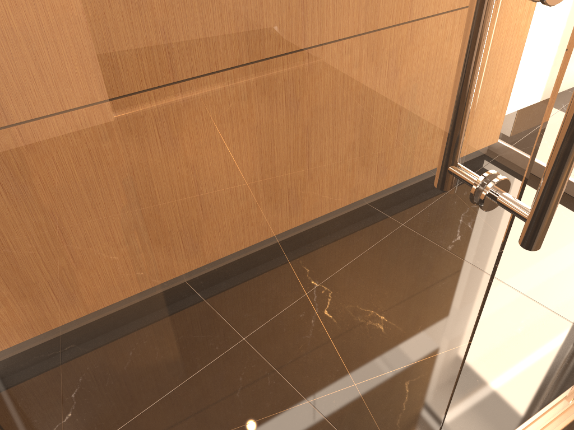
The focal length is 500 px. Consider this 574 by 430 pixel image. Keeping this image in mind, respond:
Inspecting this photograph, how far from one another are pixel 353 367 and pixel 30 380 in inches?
16.2

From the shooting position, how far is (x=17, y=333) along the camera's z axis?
35 cm

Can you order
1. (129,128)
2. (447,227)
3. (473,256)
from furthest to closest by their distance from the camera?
(473,256) > (447,227) > (129,128)

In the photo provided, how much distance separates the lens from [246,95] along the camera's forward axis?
1.13 ft

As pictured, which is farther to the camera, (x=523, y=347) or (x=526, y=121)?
(x=523, y=347)

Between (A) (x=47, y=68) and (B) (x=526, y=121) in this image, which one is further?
(B) (x=526, y=121)

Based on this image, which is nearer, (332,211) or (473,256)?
(332,211)

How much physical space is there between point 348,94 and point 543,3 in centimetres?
22

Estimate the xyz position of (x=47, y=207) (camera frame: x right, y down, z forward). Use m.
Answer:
(-0.15, 0.00, 0.31)

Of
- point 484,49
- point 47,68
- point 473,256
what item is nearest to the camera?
point 47,68

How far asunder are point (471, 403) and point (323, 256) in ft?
4.93

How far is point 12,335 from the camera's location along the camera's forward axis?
349 mm

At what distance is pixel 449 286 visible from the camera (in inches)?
27.0

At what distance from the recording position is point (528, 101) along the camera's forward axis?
536 mm

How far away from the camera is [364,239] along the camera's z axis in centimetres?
52

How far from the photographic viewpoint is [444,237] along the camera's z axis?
602mm

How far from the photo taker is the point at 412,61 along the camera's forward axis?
412 millimetres

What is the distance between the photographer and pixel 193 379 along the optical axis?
0.49 meters

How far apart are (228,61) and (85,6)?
3.6 inches

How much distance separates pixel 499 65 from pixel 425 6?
0.43 ft

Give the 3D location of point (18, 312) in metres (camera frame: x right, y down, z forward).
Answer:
(-0.18, 0.07, 0.34)

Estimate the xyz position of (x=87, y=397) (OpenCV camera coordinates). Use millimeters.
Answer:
(-170, 157, 425)

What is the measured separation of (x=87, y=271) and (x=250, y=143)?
149mm
